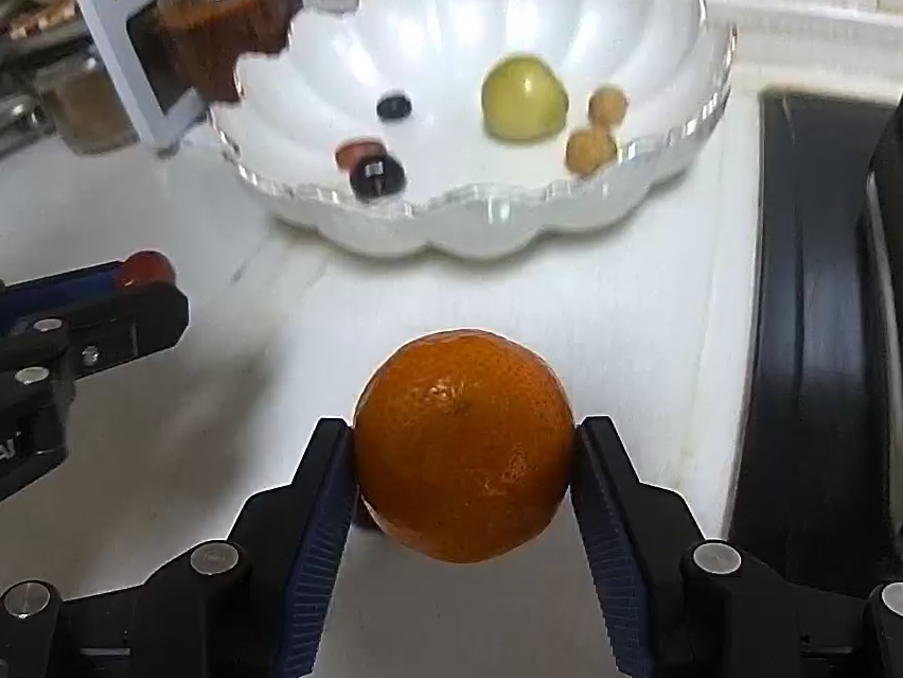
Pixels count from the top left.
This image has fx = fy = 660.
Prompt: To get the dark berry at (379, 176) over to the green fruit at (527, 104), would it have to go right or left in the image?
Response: right

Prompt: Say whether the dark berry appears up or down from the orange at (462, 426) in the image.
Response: up

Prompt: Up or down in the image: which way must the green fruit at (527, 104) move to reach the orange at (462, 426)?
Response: down

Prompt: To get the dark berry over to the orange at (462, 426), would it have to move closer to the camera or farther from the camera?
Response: closer

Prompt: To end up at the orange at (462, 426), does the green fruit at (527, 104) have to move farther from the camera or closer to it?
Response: closer

